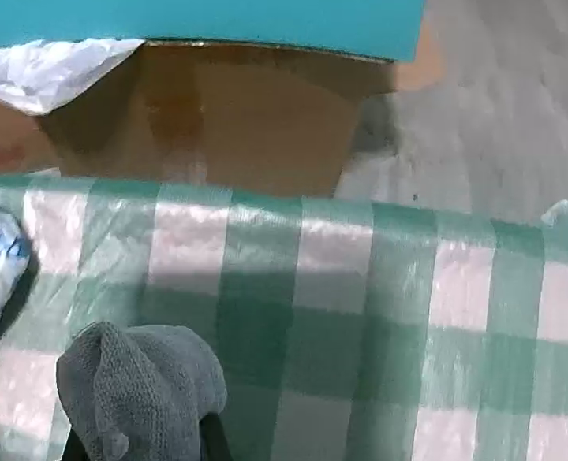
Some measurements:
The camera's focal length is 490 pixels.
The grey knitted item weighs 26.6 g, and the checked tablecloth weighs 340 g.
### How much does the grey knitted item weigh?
26.6 g

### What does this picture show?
A bunched grey knitted item is at the bottom of the view over a checked tablecloth, with a teal-edged cardboard box beyond the table.

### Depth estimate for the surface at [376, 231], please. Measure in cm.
20.3 cm

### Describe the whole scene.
A shiny green and white checked cloth covers the table, and a grey knitted fabric item with dark gripper parts beside it is at the lower left. Past the table's edge there is a brown cardboard box with a teal panel and some crumpled white material, next to a grey surface. Part of a blue and white object shows at the left edge.

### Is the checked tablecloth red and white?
No, it's green and white.

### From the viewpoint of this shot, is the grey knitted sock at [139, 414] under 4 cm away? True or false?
false

